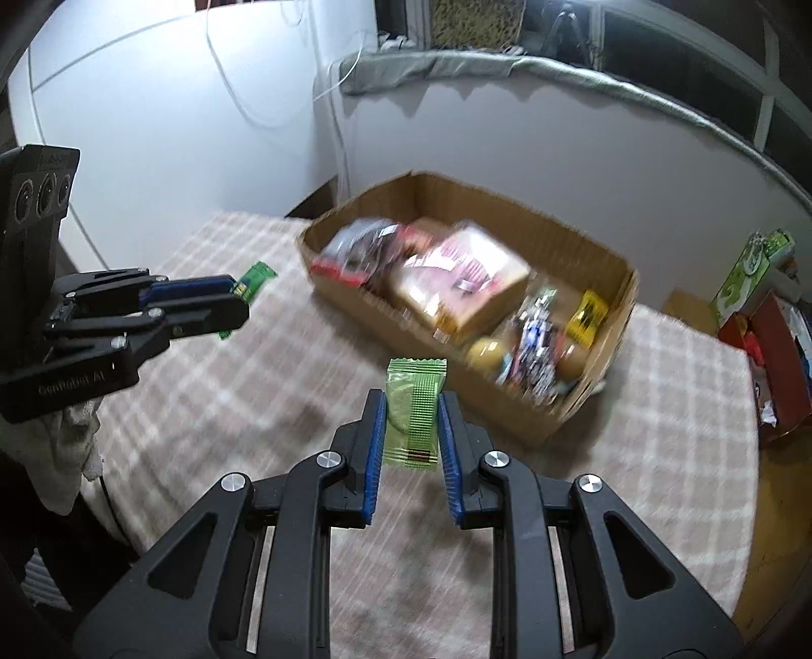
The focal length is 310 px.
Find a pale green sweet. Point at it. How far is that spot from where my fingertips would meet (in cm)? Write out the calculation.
Where the fingertips would meet: at (409, 407), depth ≈ 12.9 cm
Pale green sweet: at (414, 405), depth ≈ 11.9 cm
Forward = object depth − fingertip depth = 11.9 − 12.9 = -1.0 cm
Right of the fingertips ≈ 0.2 cm
Down from the fingertips ≈ -0.3 cm
Straight-line distance = √(forward² + right² + down²) = √((-1.0)² + 0.2² + (-0.3)²) = 1.1 cm
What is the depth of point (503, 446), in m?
0.19
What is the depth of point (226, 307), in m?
0.13
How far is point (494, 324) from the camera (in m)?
0.25
